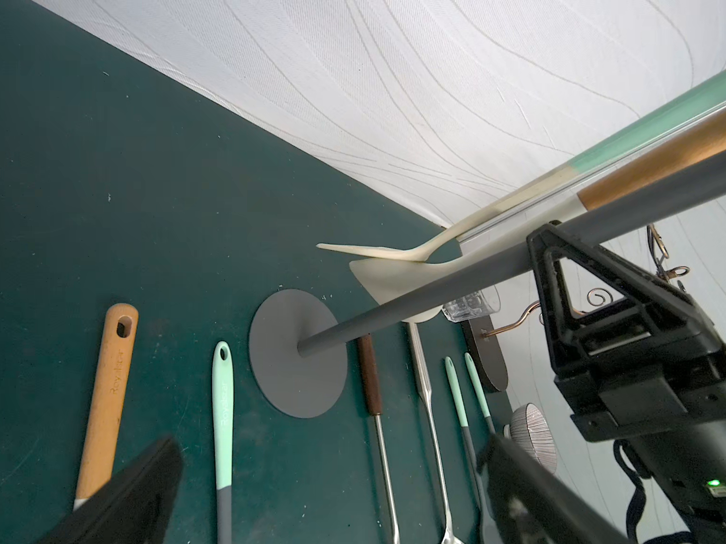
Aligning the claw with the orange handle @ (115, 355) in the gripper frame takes 16 cm left and 7 cm down.
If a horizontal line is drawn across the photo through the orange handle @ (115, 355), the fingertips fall below it.
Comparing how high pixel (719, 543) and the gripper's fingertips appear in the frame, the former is lower.
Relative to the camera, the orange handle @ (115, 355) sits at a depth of 24 cm.
